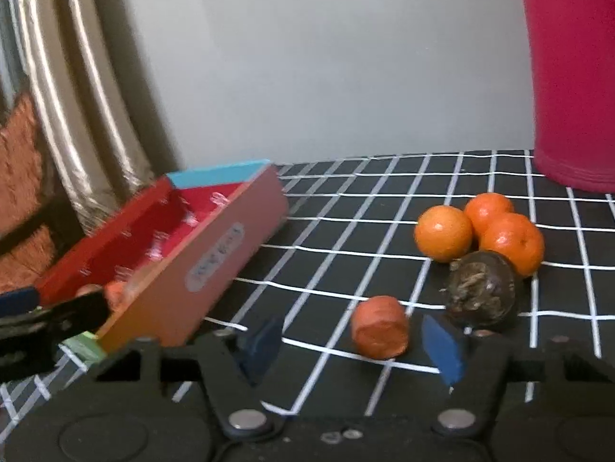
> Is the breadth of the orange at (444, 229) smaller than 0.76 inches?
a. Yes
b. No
b. No
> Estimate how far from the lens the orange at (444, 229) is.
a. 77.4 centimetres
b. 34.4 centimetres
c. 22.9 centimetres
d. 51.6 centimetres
c. 22.9 centimetres
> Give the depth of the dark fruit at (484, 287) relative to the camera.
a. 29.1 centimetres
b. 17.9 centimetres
b. 17.9 centimetres
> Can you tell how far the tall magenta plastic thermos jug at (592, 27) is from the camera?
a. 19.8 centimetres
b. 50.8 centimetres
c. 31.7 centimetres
a. 19.8 centimetres
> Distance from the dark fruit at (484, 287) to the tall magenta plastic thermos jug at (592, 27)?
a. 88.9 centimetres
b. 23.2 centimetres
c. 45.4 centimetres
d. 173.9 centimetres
b. 23.2 centimetres
